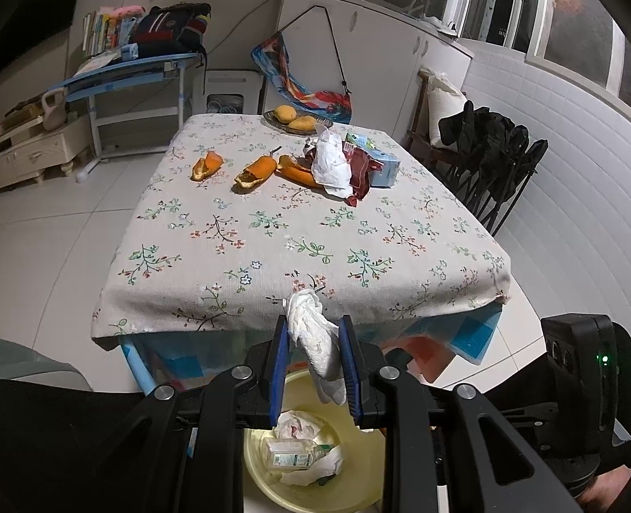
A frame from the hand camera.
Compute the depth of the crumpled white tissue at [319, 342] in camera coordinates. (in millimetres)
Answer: 115 millimetres.
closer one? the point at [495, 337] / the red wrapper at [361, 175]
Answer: The red wrapper at [361, 175].
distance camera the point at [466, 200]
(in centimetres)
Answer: 120.9 centimetres.
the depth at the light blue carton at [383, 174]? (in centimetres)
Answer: 35.6 centimetres.
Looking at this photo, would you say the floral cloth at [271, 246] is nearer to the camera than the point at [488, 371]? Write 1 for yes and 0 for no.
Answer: 1
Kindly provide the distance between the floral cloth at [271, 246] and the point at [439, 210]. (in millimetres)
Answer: 270 millimetres.
